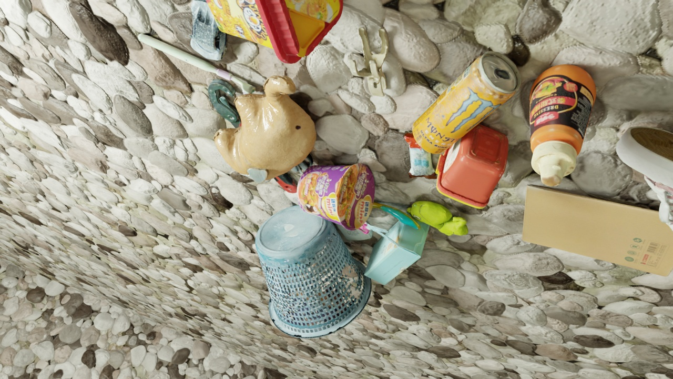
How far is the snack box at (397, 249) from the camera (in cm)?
91.6
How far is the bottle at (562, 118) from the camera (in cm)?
50.6
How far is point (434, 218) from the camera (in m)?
0.802
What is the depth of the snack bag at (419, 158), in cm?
71.5
